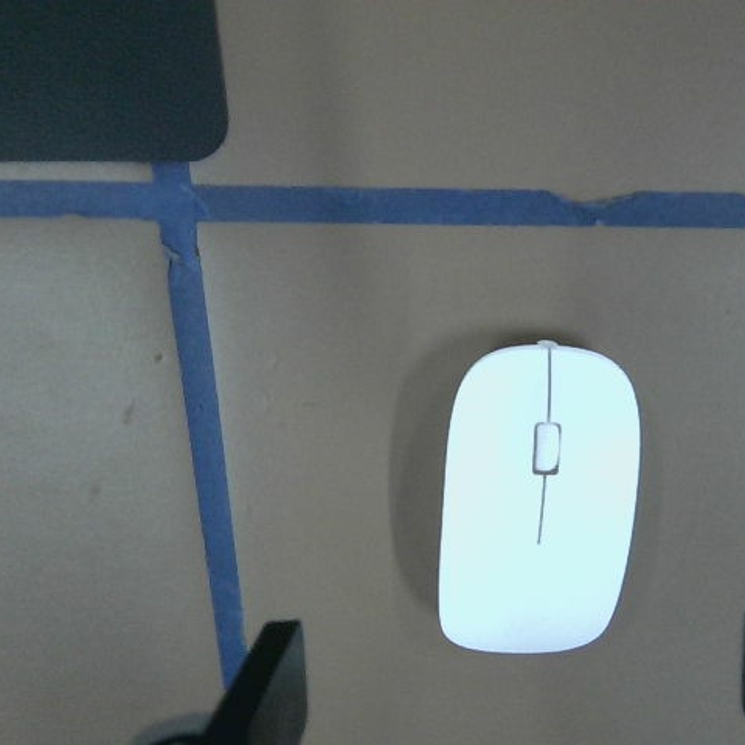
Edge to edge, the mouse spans 0.057 m.
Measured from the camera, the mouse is 0.207 m away.
